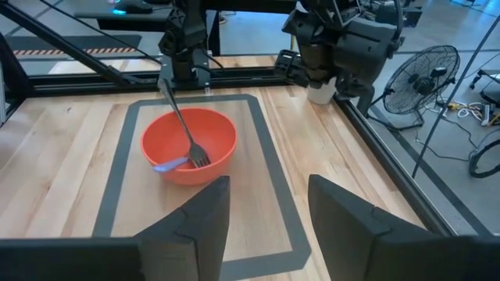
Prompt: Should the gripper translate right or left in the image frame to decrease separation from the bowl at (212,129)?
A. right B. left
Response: B

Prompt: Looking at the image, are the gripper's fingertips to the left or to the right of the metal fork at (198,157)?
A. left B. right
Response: B

